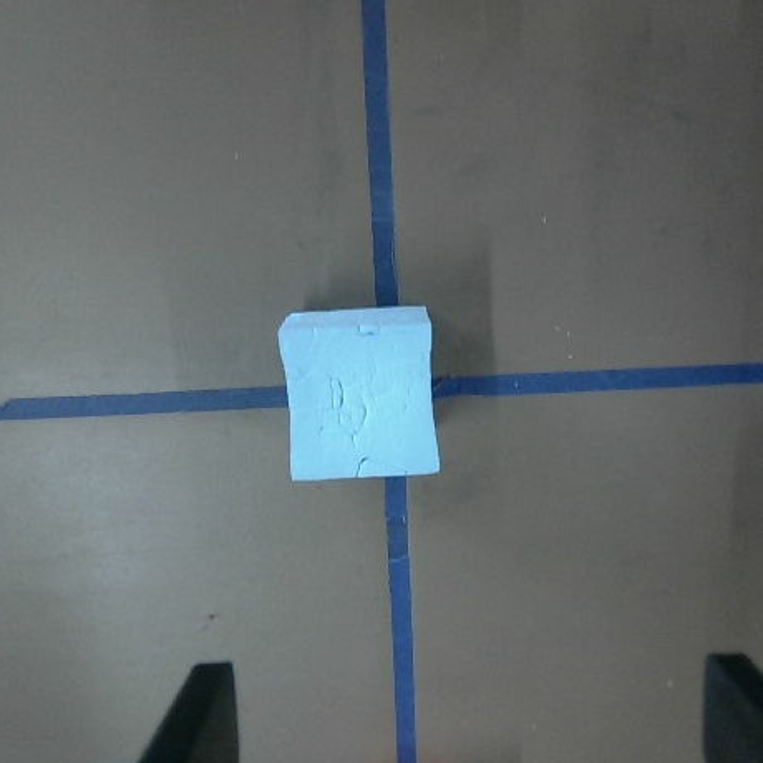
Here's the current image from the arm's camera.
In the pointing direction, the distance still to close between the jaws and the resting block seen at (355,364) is 5.5 inches.
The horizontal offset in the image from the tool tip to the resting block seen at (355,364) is 1.3 inches to the left.
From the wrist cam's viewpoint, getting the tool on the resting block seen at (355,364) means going up.
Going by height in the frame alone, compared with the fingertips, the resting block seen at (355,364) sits higher.
